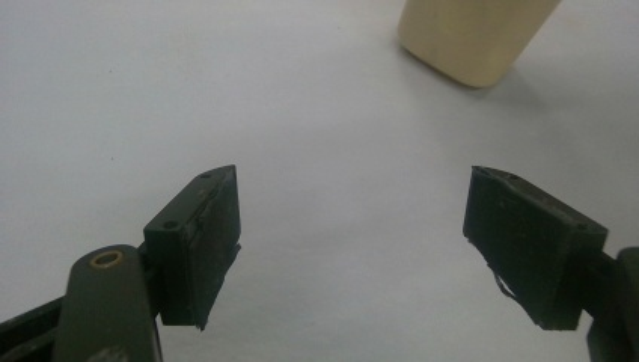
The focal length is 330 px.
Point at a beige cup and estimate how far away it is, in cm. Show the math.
Position in the image: (469, 35)
Edges: (401, 43), (528, 43)
Apparent size = 528 - 401 = 127 px
True size ≈ 7.9 cm
Depth = focal length * true size / apparent size = 330 * 7.9 / 127 = 20.5 cm
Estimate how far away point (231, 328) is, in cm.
12.5
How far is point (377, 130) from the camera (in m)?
0.196
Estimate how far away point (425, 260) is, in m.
0.154
